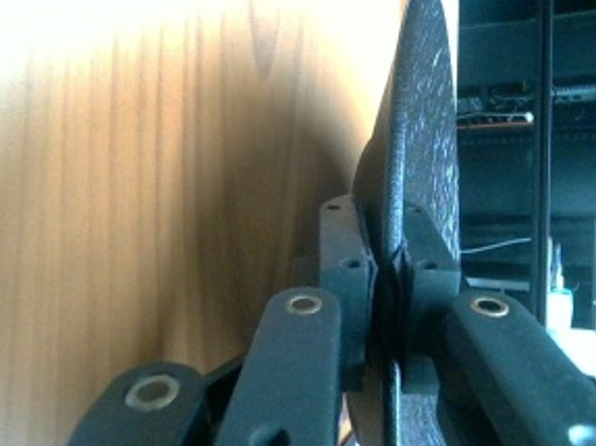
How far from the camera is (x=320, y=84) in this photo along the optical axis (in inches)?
8.76

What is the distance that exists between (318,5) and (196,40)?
0.093 meters

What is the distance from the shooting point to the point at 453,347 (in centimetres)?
6.8

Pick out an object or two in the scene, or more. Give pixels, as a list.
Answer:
- plate [424,150]

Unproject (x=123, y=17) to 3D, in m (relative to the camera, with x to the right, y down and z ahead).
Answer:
(-0.048, -0.057, 0.128)

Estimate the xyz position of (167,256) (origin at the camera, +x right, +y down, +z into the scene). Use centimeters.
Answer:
(-4.0, 1.0, 14.2)

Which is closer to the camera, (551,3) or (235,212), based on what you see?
(235,212)

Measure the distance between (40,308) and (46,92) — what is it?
2.01 inches

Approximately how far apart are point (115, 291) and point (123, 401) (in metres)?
0.077

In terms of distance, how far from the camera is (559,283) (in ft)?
4.086

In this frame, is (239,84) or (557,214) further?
(557,214)

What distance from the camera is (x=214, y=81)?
0.159 meters

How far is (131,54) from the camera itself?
13.1 cm

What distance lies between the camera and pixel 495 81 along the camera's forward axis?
4.846ft

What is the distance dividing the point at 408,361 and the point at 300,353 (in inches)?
1.14

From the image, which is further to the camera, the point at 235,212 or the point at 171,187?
the point at 235,212

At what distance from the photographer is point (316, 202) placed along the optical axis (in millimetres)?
220

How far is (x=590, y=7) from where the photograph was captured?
119.4cm
